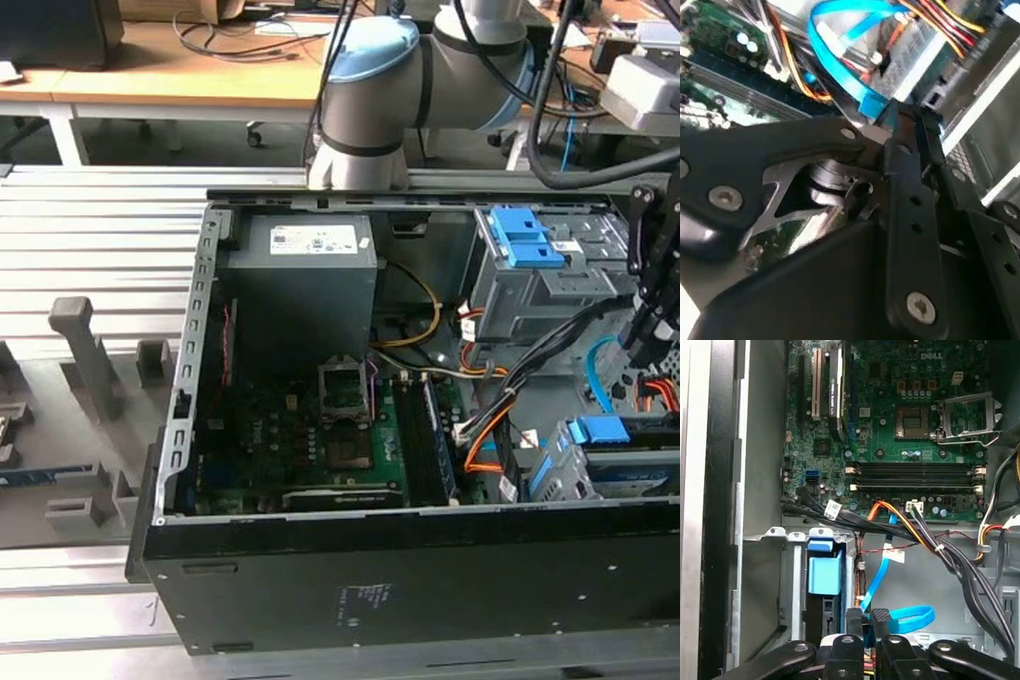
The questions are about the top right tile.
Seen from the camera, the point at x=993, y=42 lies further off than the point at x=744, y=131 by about 8.1 centimetres.
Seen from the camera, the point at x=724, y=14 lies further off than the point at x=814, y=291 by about 23.4 centimetres.
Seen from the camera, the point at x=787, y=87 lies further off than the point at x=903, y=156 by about 21.5 centimetres.
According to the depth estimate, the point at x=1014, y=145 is 25.0 centimetres from the camera.
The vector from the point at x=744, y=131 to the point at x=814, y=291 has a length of 4.4 centimetres.
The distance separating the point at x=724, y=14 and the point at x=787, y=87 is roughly 7.7 centimetres.
